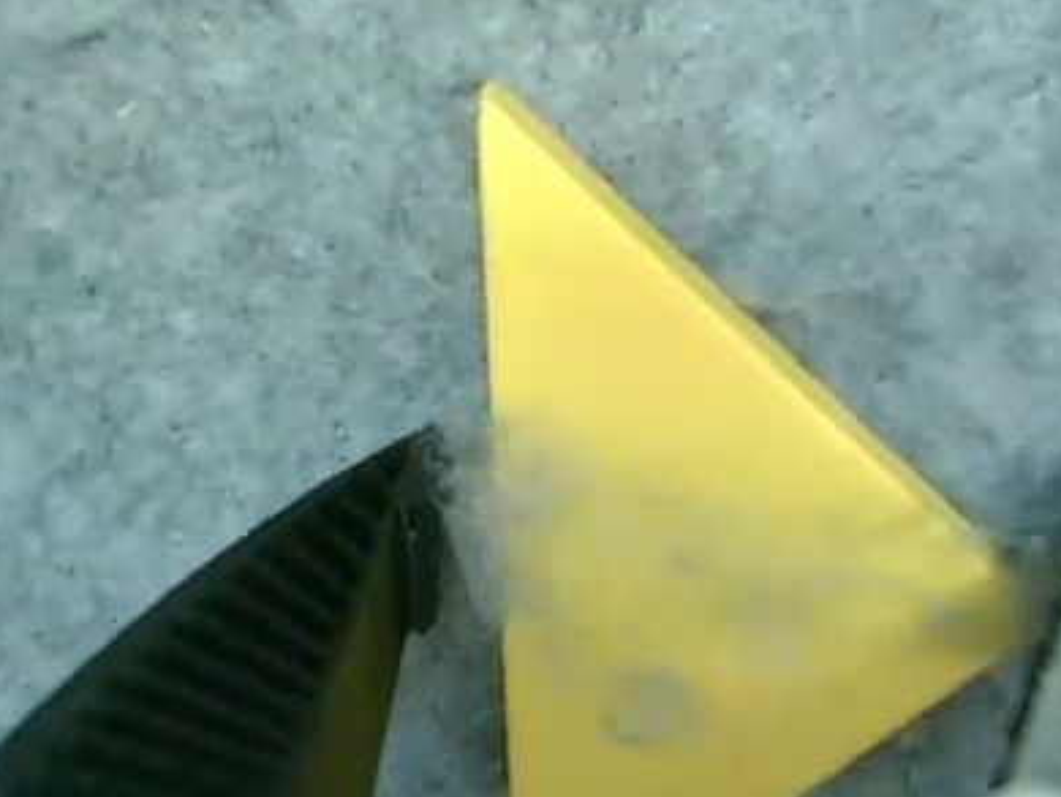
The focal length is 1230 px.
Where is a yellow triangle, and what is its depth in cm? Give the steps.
Pixel: (741, 594)
Edge pixels: (498, 509), (930, 487)
Apparent size = √((930 - 498)² + (509 - 487)²) = 433 px
True size ≈ 3.6 cm
Distance = focal length × true size / apparent size = 1230 × 3.6 / 433 = 10.2 cm
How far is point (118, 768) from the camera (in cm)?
8.3
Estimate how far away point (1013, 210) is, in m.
0.097
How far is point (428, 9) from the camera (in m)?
0.094
